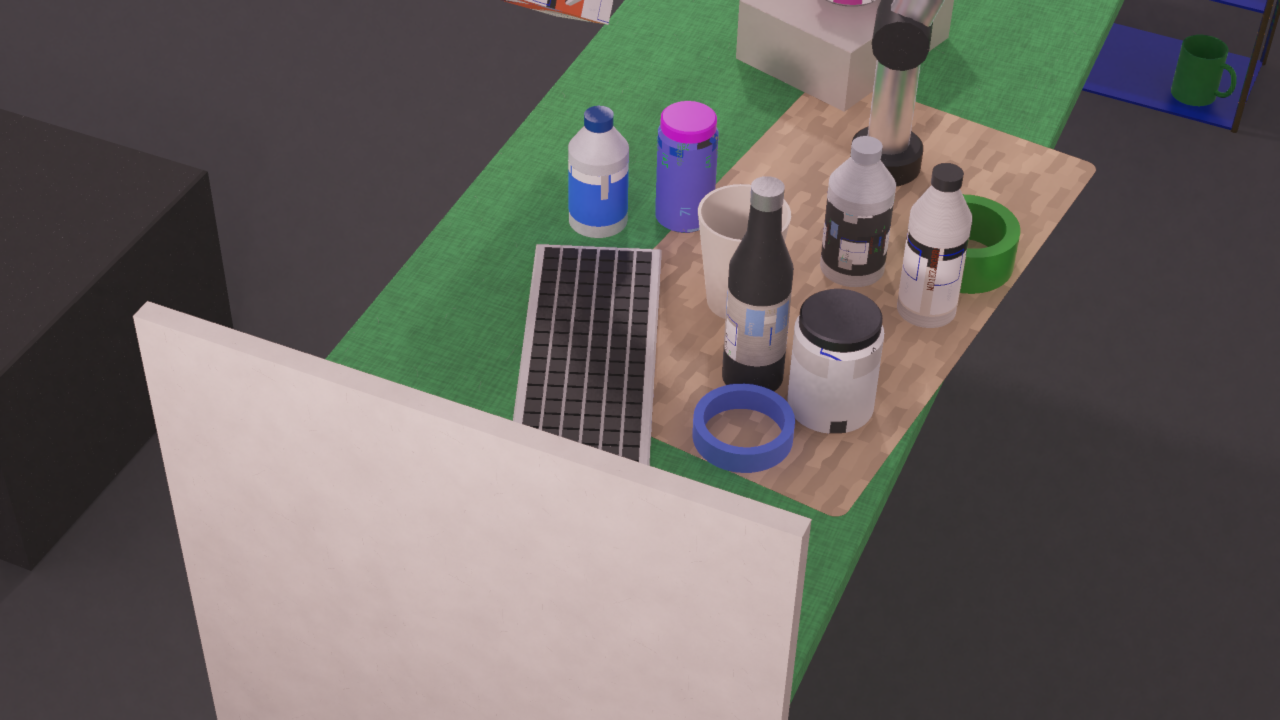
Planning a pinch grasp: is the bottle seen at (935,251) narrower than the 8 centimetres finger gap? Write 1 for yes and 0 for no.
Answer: 1
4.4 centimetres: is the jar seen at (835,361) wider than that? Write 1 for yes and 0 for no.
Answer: 1
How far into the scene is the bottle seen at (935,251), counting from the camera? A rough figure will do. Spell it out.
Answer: one hundred eighty-seven centimetres
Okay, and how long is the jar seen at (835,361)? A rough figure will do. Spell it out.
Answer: fourteen centimetres
